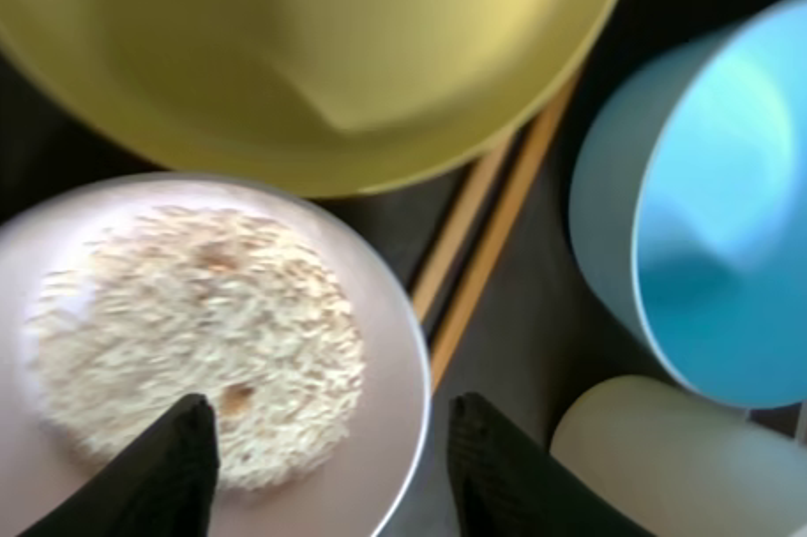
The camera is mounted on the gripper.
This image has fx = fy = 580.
**Question:** my fingertips and the bowl near <728, 195>: how far apart (cm)? Number only.
**Answer:** 19

